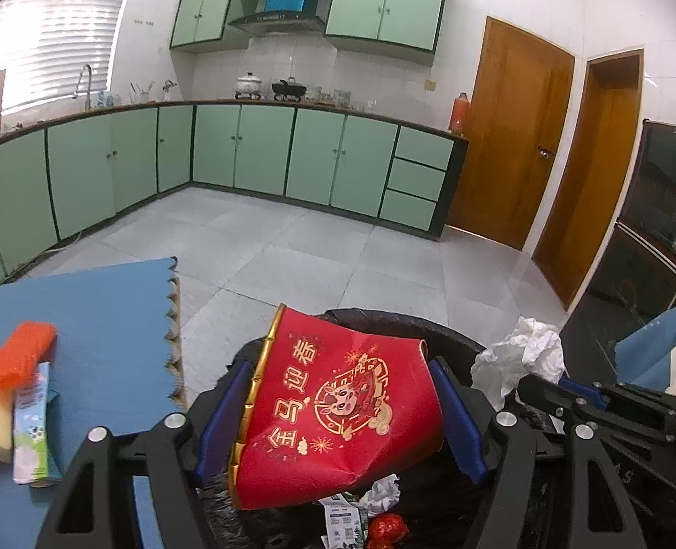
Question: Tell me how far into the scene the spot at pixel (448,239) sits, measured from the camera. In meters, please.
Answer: about 2.082 m

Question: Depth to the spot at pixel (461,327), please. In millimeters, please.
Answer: about 1196 mm

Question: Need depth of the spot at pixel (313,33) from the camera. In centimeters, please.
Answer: about 183.1 cm

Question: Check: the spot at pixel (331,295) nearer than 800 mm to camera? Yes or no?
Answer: no

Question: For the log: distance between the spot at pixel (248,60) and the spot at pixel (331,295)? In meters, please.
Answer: about 2.307 m

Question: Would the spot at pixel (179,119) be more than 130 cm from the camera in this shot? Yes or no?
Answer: yes

